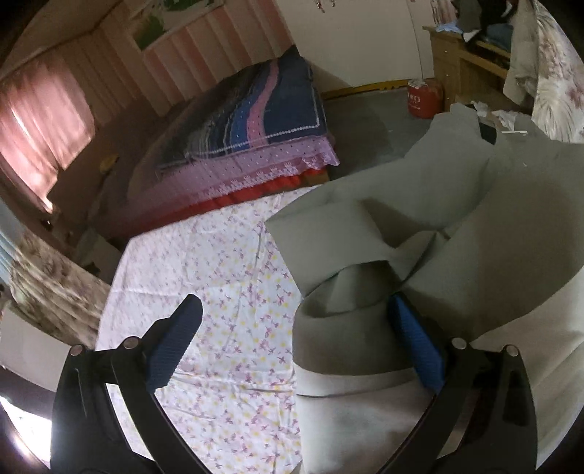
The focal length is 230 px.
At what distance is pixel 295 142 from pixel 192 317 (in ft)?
2.997

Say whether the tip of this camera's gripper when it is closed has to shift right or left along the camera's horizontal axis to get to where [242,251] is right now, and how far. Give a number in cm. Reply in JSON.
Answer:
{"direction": "left", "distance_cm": 4.6}

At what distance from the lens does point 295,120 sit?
2.781 ft

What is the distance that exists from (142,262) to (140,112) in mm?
3141

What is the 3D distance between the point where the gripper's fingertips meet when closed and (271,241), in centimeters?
7.3

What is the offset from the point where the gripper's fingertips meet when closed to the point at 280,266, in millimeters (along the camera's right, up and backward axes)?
(-9, 8, -49)

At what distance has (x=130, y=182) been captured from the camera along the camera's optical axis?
1.202m

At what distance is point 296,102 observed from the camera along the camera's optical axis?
0.885 metres

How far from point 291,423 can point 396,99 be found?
7.171 ft

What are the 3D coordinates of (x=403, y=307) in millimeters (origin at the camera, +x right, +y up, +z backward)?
(49, -33, -87)

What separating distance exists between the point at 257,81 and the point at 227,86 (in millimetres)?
540

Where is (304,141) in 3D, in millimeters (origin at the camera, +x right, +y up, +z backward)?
(49, 388, -896)

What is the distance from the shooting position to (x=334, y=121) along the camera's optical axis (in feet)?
5.335

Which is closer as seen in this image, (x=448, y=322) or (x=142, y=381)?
(x=142, y=381)

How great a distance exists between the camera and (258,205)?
0.232m

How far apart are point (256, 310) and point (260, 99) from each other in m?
1.178

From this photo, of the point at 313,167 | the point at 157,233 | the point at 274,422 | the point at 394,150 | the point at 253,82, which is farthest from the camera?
the point at 253,82

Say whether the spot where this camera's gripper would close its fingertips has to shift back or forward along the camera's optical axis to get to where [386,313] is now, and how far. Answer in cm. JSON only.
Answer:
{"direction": "back", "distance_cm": 3.3}

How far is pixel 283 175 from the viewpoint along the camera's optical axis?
107.2 cm

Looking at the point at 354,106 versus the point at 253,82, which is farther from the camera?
the point at 354,106

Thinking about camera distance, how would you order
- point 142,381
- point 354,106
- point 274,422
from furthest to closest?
1. point 354,106
2. point 274,422
3. point 142,381

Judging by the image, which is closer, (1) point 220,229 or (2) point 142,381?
(2) point 142,381

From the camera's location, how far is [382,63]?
157.2 cm

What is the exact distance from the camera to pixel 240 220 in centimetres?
22.8

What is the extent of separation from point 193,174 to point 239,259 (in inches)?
39.82

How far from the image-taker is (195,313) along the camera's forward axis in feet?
0.318

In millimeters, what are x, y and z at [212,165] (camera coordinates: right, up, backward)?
(-388, 329, -1006)
